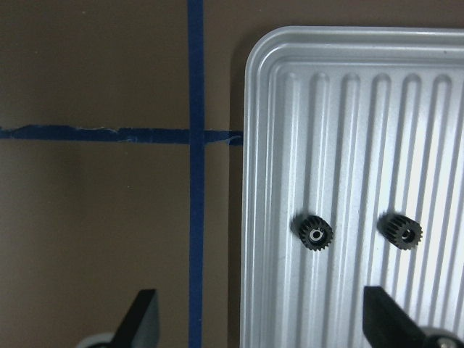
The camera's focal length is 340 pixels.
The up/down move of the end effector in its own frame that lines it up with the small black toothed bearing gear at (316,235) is 0.7 cm up.
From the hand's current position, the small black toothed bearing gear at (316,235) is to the right.
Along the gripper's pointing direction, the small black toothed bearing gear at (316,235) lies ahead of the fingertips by 7.4 cm.
